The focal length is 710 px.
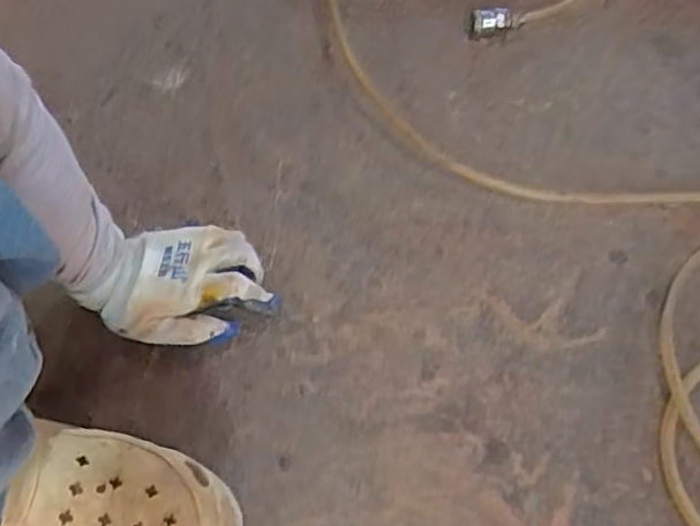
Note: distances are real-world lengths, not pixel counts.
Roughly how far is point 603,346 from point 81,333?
0.410 meters

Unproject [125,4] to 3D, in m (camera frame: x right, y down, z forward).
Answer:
(-0.243, -0.279, 0.741)

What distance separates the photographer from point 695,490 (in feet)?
1.665

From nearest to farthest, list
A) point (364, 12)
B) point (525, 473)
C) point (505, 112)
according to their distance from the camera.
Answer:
1. point (525, 473)
2. point (505, 112)
3. point (364, 12)

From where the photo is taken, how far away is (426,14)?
71.8 cm

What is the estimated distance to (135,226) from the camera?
24.31 inches

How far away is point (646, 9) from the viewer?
70.2cm

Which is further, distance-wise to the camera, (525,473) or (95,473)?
(525,473)

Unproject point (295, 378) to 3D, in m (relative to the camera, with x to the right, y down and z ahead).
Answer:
(-0.043, 0.090, 0.546)

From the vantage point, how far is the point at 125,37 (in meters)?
0.753

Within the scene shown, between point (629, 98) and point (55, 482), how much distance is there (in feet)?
1.862

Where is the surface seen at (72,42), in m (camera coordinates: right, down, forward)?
(-0.317, -0.252, 0.780)

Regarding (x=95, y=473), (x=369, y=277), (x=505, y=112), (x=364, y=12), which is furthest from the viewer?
(x=364, y=12)

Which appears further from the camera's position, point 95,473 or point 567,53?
point 567,53

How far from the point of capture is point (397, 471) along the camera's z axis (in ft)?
1.702

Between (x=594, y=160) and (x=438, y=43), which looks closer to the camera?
(x=594, y=160)

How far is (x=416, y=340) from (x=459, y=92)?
24.5 centimetres

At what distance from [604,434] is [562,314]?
9.5cm

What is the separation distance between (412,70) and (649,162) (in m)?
0.225

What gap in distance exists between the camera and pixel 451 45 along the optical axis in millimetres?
698

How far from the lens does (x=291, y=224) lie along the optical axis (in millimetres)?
612

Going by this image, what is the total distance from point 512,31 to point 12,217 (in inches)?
21.99

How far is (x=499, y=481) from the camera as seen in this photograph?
20.30 inches
